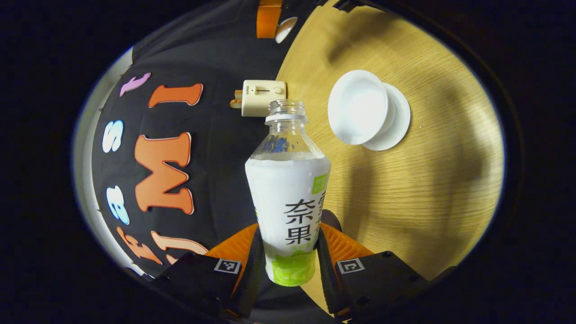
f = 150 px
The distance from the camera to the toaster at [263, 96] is 45.7 centimeters.
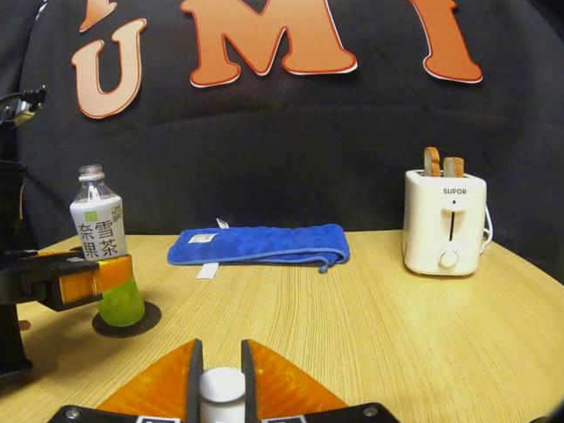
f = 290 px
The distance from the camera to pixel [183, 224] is 66.6 centimeters.
